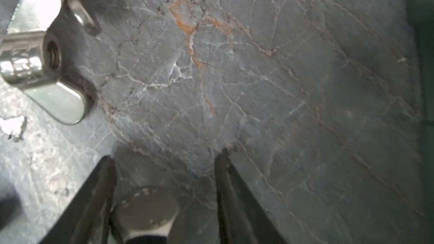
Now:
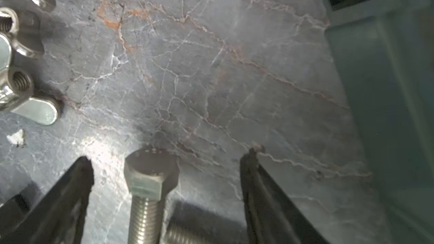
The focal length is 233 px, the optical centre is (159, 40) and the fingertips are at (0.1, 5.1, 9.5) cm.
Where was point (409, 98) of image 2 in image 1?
out of view
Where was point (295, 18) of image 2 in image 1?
[387, 95]
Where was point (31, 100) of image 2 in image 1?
[58, 85]
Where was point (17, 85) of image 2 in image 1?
[48, 59]
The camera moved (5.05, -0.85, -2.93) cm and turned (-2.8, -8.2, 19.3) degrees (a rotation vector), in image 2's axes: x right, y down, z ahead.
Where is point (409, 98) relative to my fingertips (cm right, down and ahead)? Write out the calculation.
In image 1: out of view, so can't triangulate
Estimated depth ~ 7.8 cm
Right of the camera = (x - centre x) * depth / focal length = (409 - 159) * 7.8 / 233 = 8.4 cm
Down from the camera = (y - centre y) * depth / focal length = (98 - 40) * 7.8 / 233 = 1.9 cm
From the fingertips = (right, down, depth) - fingertips = (8.4, 1.9, 7.8) - (0.1, 5.1, 9.5) = (8.3, -3.2, -1.7) cm
Would the fingertips close on that exact spot? no
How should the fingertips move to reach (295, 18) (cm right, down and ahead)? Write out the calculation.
In image 1: (387, 95)
Lens distortion: small
Corrected for the turn = (387, 95) rotated by (2.8, 8.2, -19.3) degrees = (467, -6)
Parallax in x = 467 - 295 = 172 px
Pixels from centre = 467 - 159 = 308 px
Depth = (focal length * move right - pixels from centre * move ahead) / parallax = (233 * 5.05 - 308 * (-2.93)) / 172 = (1176.65 - (-902.44)) / 172 = 2079.09 / 172 = 12.1 cm
Right of the camera = (x - centre x) * depth / focal length = (295 - 159) * 12.1 / 233 = 7.1 cm
Down from the camera = (y - centre y) * depth / focal length = (18 - 40) * 12.1 / 233 = -1.1 cm
From the fingertips = (right, down, depth) - fingertips = (7.1, -1.1, 12.1) - (0.1, 5.1, 9.5) = (7.0, -6.2, 2.6) cm
Would the fingertips close on that exact spot? no
